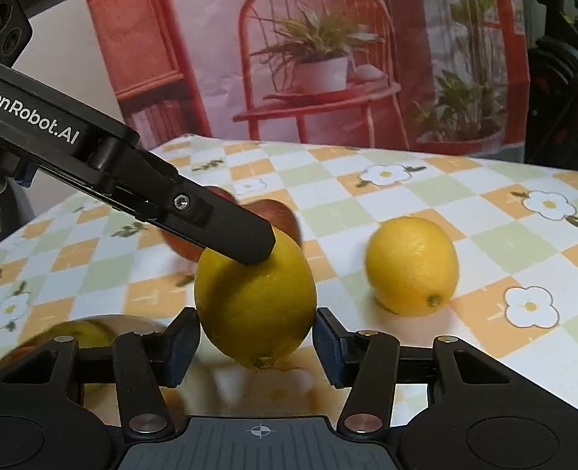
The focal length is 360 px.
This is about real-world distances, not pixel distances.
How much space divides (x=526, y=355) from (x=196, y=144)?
23.57 inches

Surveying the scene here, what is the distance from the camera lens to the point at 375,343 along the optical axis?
97mm

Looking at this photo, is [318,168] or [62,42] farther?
[62,42]

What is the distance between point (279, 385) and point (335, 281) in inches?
3.63

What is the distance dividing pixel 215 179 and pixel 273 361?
365 millimetres

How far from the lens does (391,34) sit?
2.788 ft

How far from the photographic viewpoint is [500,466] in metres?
0.041

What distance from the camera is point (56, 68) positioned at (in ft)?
3.192

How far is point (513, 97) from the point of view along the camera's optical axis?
38.37 inches

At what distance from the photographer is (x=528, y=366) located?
0.161 m

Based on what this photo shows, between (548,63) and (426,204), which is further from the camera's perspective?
(548,63)

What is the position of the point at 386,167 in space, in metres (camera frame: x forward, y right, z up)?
(0.407, 0.113, 0.077)

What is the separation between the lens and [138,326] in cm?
21.2

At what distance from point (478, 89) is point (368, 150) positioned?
2.524ft

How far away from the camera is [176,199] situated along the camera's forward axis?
0.114m

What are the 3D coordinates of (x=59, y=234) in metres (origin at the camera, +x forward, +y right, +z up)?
(0.419, -0.303, 0.000)

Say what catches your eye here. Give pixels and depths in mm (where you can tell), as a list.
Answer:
- bowl [140,327]
- apples [278,214]
- resting lemon [413,265]: 186 mm

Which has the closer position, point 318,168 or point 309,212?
point 309,212
